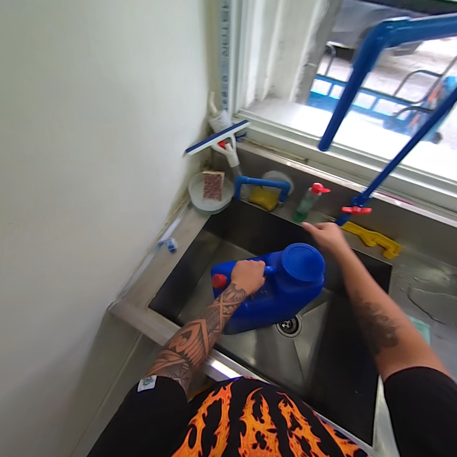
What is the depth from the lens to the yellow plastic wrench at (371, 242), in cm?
66.6
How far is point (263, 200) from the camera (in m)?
0.722
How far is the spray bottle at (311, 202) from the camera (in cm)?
65.9
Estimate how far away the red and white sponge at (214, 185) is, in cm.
69.7
